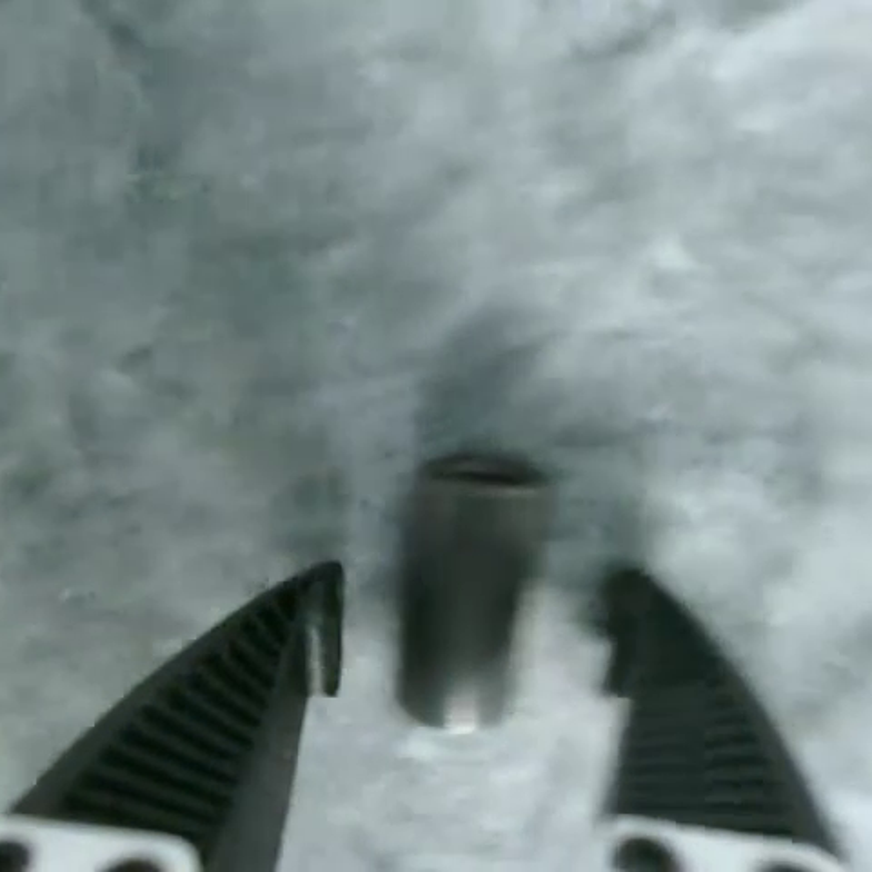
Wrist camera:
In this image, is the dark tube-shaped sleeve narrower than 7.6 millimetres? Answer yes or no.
No.

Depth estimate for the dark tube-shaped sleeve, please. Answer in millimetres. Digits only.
111

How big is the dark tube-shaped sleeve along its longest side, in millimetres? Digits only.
40

